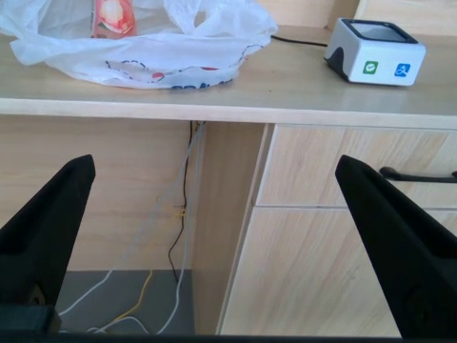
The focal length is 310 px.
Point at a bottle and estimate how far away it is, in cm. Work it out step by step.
Pixel: (113, 20)
Edge pixels: (92, 19), (134, 19)
Apparent size = 134 − 92 = 42 px
Physical size ≈ 5.8 cm
Depth = focal length × physical size ÷ apparent size = 310 × 5.8 ÷ 42 = 42.8 cm
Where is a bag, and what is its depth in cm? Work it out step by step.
Pixel: (196, 41)
Edge pixels: (10, 44), (267, 44)
Apparent size = 267 − 10 = 257 px
Physical size ≈ 30.5 cm
Depth = focal length × physical size ÷ apparent size = 310 × 30.5 ÷ 257 = 36.8 cm
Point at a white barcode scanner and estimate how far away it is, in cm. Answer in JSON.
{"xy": [376, 55], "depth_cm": 42.6}
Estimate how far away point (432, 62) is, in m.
0.54
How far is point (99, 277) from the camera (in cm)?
121.1
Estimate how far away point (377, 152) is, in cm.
41.8
